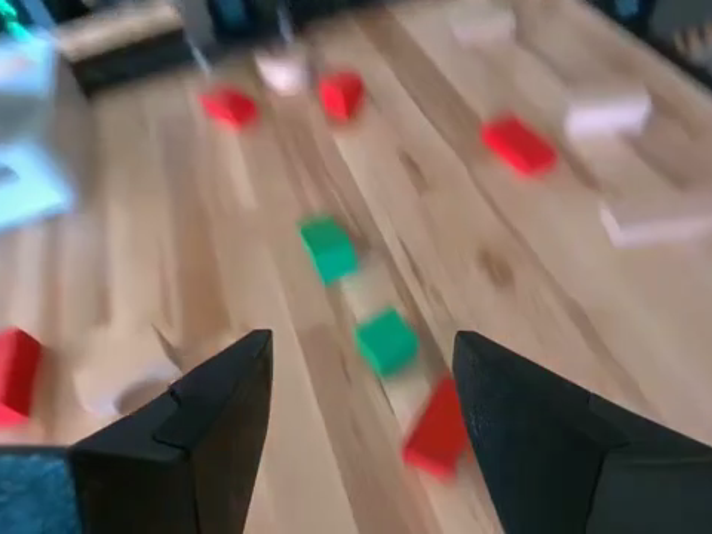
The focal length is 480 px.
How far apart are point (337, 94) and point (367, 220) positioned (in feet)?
0.479

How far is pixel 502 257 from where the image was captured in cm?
36.3

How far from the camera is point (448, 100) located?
0.474m

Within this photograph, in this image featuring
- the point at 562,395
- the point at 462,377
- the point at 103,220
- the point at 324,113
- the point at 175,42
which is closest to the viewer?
the point at 562,395

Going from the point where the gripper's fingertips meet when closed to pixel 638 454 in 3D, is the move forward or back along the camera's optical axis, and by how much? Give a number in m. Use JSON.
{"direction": "back", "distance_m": 0.051}

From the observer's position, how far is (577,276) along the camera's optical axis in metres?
0.347

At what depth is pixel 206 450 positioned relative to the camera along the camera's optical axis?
61mm

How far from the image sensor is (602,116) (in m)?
0.413

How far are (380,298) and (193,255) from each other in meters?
0.164

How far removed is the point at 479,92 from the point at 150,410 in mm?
475

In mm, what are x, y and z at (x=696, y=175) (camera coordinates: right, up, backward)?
(263, 71, -386)

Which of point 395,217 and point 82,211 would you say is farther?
point 82,211

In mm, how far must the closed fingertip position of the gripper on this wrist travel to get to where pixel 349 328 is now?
235

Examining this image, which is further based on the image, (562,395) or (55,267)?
(55,267)

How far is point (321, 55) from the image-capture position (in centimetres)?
54.7

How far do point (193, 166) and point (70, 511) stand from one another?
0.464 m

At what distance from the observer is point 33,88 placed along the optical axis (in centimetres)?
52.2

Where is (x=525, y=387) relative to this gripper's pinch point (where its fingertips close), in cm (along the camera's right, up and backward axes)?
(2.4, 0.1, 3.1)

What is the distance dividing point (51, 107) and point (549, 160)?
442 mm

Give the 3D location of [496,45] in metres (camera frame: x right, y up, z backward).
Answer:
(0.148, 0.235, -0.517)

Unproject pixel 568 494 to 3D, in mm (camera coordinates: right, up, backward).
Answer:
(29, -31, -67)

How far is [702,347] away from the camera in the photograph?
0.309 metres

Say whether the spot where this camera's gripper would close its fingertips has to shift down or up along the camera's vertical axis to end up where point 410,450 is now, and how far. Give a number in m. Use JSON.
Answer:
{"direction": "down", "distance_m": 0.082}

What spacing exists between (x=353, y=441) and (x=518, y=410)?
235 millimetres

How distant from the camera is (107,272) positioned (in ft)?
1.305

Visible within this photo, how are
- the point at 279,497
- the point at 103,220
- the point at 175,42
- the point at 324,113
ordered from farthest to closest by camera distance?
the point at 175,42 > the point at 324,113 > the point at 103,220 > the point at 279,497

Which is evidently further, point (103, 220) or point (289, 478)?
point (103, 220)
